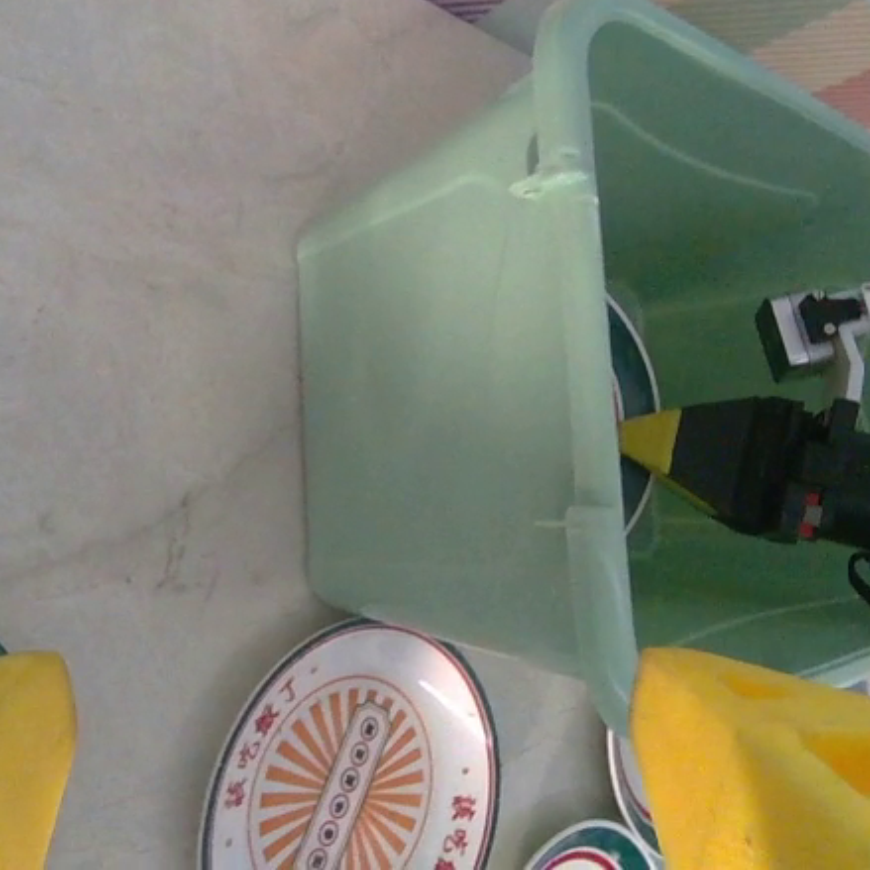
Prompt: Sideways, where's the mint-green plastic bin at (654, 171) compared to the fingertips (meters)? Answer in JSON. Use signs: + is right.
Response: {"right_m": 0.147}

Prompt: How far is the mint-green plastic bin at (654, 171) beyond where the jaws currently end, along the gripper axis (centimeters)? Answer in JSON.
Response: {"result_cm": 31.0}

